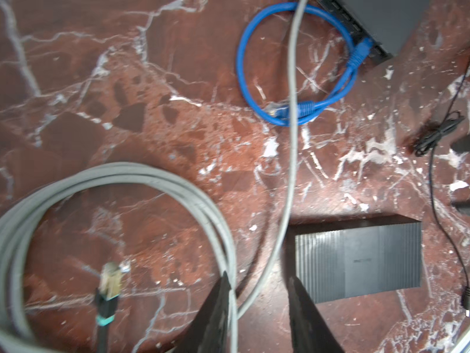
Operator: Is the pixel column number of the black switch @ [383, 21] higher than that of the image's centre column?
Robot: Yes.
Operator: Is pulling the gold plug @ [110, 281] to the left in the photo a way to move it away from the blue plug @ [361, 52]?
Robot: Yes.
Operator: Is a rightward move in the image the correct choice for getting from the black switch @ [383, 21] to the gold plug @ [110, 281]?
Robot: No.
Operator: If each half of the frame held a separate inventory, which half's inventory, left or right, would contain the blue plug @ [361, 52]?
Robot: Right.
